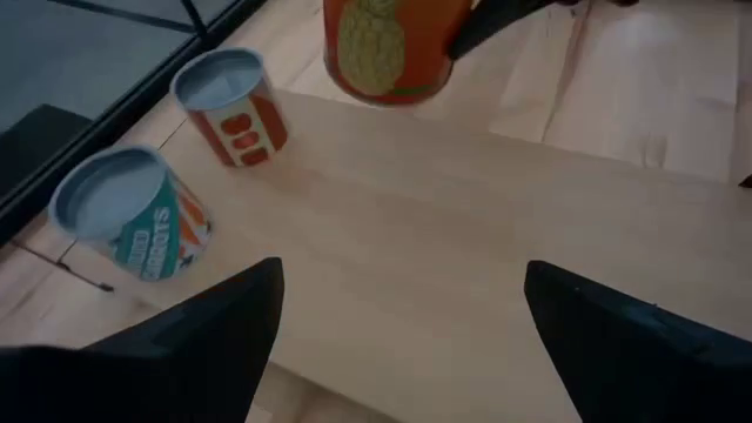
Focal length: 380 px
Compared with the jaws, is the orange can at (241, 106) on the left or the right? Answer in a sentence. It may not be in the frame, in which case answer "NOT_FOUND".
That's left.
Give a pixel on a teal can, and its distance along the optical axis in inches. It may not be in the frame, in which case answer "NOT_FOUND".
(134, 217), 8 in
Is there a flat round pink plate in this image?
No
